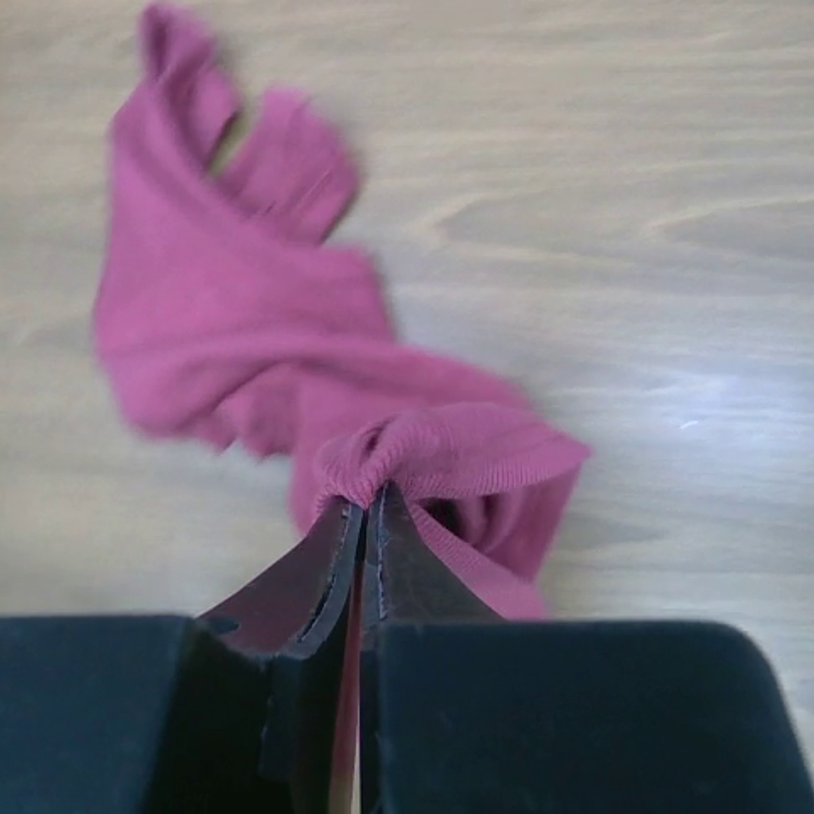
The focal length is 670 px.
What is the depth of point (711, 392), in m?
0.312
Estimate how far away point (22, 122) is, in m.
0.387
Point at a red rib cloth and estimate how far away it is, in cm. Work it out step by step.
Pixel: (245, 331)
Edges: (110, 181), (560, 513)
Span in pixels = √((560 - 110)² + (513 - 181)²) = 559 px
Real span ≈ 28.3 cm
Distance from the camera = focal length · real span / span in pixels = 670 · 28.3 / 559 = 33.9 cm
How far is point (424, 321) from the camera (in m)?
0.339
